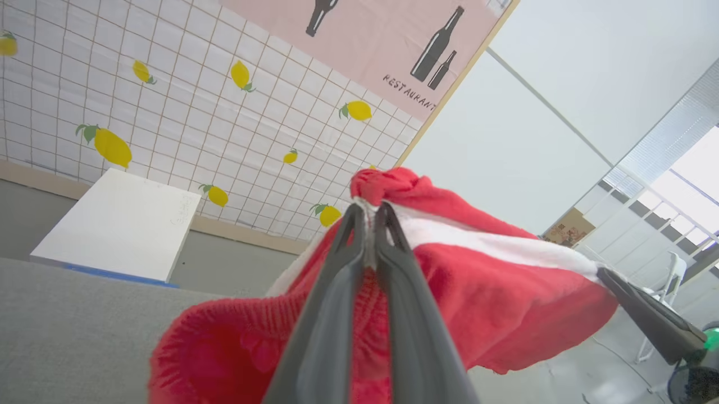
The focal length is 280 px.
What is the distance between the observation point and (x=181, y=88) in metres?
0.584

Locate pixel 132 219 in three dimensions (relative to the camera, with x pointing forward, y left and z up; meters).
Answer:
(0.588, 0.497, -0.062)

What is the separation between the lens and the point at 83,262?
18.55 inches

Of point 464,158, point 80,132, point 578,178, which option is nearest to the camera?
point 80,132

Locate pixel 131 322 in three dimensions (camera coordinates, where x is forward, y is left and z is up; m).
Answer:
(0.273, 0.235, -0.136)

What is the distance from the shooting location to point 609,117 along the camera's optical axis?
1.112m

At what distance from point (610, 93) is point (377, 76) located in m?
1.034

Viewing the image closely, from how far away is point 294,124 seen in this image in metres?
0.685

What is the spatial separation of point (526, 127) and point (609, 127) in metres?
0.463

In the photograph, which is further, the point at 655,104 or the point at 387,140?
the point at 655,104

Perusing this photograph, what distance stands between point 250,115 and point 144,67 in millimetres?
221

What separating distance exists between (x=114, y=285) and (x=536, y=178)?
1.424 meters

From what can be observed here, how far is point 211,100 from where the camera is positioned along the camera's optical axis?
61.1cm

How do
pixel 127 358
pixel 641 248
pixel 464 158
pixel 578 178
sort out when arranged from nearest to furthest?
pixel 127 358
pixel 464 158
pixel 578 178
pixel 641 248

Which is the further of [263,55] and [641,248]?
[641,248]

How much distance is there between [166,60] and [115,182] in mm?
324

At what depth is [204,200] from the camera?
0.759m

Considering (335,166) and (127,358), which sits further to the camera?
(335,166)

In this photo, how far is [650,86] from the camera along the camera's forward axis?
105.9 centimetres

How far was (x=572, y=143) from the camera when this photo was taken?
3.729ft

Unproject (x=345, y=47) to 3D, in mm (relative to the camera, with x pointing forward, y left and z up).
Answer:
(608, 28, 321)

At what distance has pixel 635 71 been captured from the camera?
100.0 centimetres

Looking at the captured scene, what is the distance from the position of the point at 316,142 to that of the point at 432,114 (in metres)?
0.326
